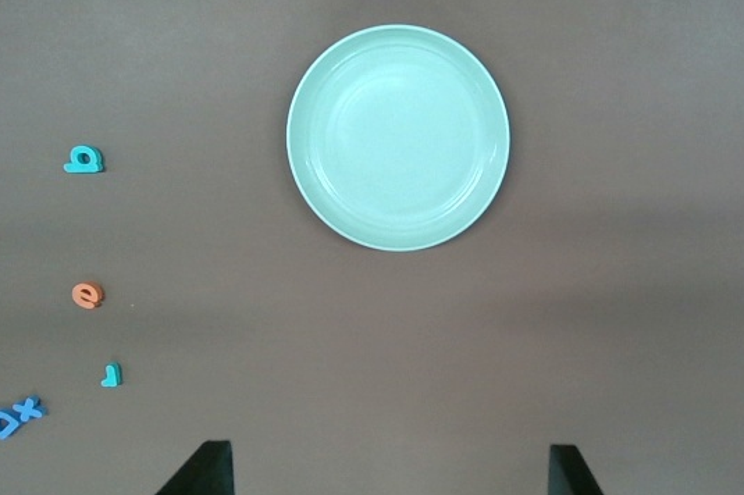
### tool tip to the round medium-blue shallow plate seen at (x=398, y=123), distance please
around 15.0 inches

